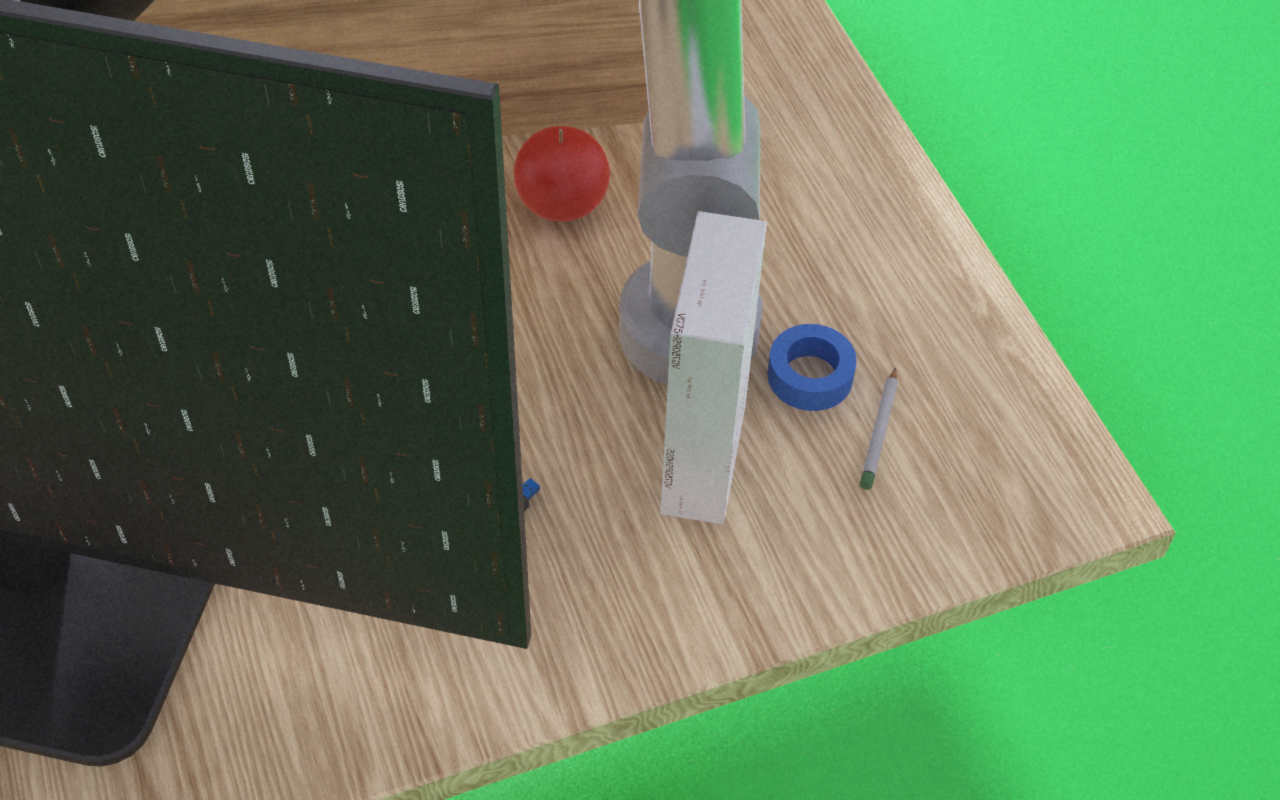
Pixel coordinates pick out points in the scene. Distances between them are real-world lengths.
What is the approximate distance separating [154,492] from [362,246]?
0.24m

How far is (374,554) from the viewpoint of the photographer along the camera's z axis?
32.56 inches

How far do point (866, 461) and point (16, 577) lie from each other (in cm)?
48.5

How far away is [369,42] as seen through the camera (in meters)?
1.11

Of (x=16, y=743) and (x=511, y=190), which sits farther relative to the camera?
(x=511, y=190)

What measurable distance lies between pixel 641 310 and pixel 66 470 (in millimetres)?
365

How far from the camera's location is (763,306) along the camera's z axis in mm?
1103

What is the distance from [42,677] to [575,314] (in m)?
0.38

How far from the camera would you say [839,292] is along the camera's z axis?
111.1 cm

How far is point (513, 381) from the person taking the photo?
0.70m

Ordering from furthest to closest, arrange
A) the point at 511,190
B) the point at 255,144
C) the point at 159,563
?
1. the point at 511,190
2. the point at 159,563
3. the point at 255,144

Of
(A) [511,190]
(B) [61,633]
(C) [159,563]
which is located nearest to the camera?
(C) [159,563]

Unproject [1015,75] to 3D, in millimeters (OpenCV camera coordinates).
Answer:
(495, -428, 2292)

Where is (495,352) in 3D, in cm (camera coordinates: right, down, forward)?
(-5.6, -1.9, 68.0)

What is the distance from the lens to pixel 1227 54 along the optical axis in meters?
2.33

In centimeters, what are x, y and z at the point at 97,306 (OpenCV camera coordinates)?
(-22.3, -3.8, 71.4)

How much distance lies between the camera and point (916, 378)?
1.07 meters

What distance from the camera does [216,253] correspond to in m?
0.67

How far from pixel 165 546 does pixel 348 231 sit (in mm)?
294

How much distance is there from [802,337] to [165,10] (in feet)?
1.43

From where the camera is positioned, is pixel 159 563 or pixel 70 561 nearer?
pixel 159 563

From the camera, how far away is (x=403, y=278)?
2.149 feet

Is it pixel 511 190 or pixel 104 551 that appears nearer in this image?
pixel 104 551
